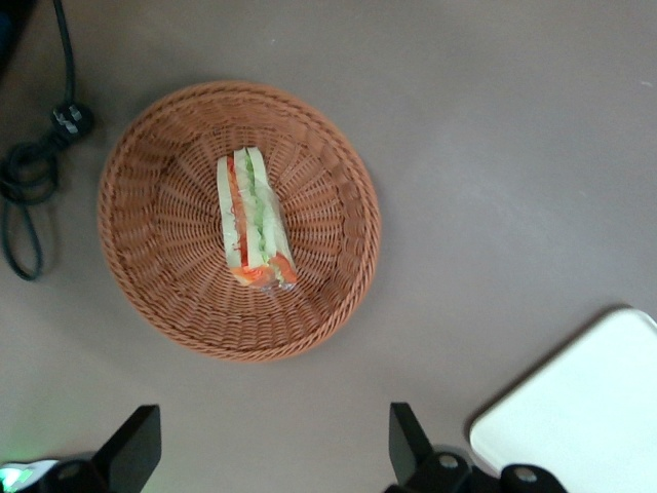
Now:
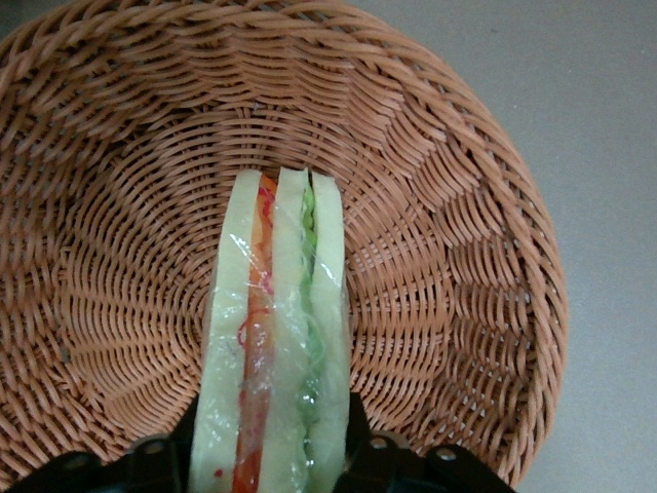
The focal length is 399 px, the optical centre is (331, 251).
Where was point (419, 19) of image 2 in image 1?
[267, 74]
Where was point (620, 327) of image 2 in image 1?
[414, 169]
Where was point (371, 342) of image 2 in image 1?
[306, 222]
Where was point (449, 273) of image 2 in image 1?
[322, 175]
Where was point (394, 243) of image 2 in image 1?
[296, 173]
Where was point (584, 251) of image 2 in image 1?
[381, 142]
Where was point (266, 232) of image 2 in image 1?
[234, 182]
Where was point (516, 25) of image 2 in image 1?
[306, 61]
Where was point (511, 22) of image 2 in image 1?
[304, 60]
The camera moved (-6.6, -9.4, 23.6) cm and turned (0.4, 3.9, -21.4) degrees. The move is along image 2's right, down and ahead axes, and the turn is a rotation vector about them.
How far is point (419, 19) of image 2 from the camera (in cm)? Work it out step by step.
In image 1: (267, 74)
Lens distortion: small
Without the rotation = (267, 74) rotated by (-0.4, -3.9, 21.4) degrees = (309, 60)
Shift in x = 309 - 419 = -110 px
Pixels from centre = 309 - 331 = -22 px
Depth = (focal length × move right - pixels from centre × move ahead) / shift = (399 × (-6.6) - (-22) × 23.6) / (-110) = (-2633.4 - (-519.2)) / (-110) = -2114.2 / (-110) = 19.2 cm
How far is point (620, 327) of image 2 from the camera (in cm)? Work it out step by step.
In image 1: (414, 169)
Lens distortion: small
Without the rotation = (414, 169) rotated by (-0.4, -3.9, 21.4) degrees = (410, 203)
Shift in x = 410 - 620 = -210 px
Pixels from centre = 410 - 331 = 79 px
Depth = (focal length × move right - pixels from centre × move ahead) / shift = (399 × (-6.6) - 79 × 23.6) / (-210) = (-2633.4 - 1864.4) / (-210) = -4497.8 / (-210) = 21.4 cm
